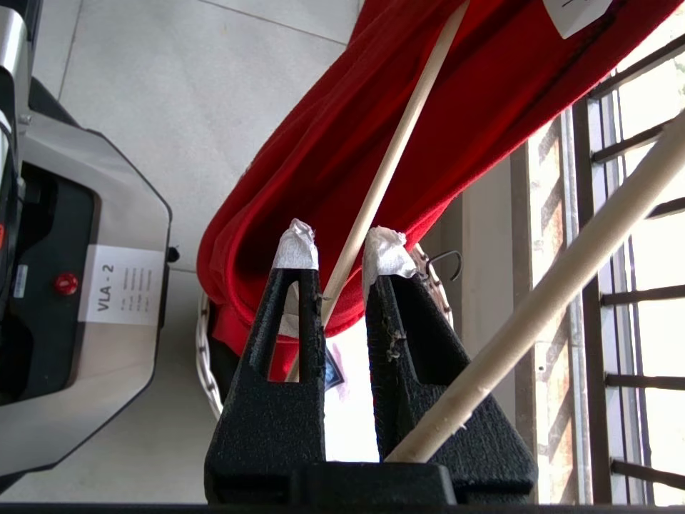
What depth would a depth sensor at the camera report for point (494, 210)? Use mm.
986 millimetres
Q: distance between point (494, 210) and point (472, 223)? Use mm.
69 millimetres
whats closer to the camera point (568, 473) or point (472, 223)
point (568, 473)
Report the depth value at point (240, 75). Use mm.
1018 millimetres
Determine whether point (510, 173) or point (117, 371) is closer to the camera.
point (117, 371)
Give me the range from the camera to point (115, 135). Use mm.
878 millimetres
Could you tell me how far apart point (568, 473) and point (115, 135) really are? Use mm.
1012 millimetres
